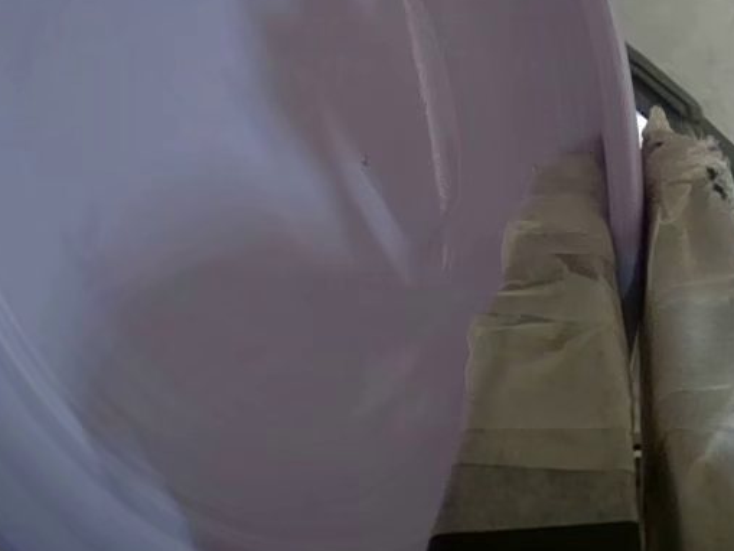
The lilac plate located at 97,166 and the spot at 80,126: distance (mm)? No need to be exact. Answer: 8 millimeters.
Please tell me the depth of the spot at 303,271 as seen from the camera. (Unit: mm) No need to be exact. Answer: 184 millimeters.
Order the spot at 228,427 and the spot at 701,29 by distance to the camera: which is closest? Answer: The spot at 228,427.
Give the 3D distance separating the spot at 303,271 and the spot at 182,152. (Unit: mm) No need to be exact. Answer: 33 millimeters.
